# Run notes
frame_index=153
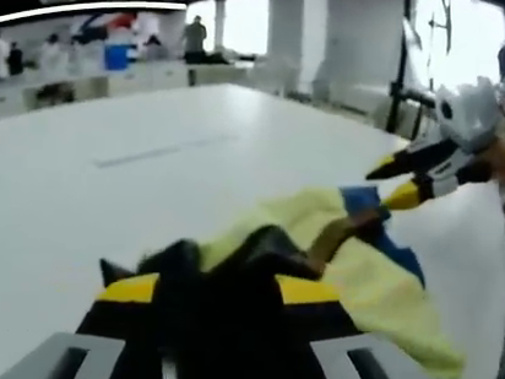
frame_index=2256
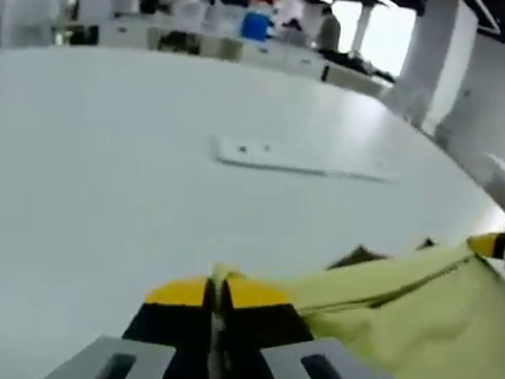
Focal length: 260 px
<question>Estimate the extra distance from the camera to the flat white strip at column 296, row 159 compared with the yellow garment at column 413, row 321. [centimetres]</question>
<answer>17.3 centimetres</answer>
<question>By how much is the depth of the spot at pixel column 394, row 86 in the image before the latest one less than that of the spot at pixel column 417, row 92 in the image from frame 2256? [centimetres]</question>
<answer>117.1 centimetres</answer>
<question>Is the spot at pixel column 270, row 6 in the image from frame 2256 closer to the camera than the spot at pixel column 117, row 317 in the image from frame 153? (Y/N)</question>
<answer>N</answer>
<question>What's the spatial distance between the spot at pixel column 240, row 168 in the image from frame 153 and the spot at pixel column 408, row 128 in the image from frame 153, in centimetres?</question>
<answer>184.2 centimetres</answer>
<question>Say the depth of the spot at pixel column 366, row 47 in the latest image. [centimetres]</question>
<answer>468.8 centimetres</answer>
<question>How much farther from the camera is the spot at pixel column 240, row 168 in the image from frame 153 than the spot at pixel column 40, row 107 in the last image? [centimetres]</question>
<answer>14.8 centimetres</answer>
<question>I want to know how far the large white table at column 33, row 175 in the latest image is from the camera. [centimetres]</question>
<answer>16.8 centimetres</answer>
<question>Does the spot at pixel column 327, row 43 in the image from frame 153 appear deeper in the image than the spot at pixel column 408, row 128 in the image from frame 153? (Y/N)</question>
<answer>Y</answer>
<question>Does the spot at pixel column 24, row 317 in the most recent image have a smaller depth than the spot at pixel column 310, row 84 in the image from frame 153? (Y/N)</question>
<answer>Y</answer>
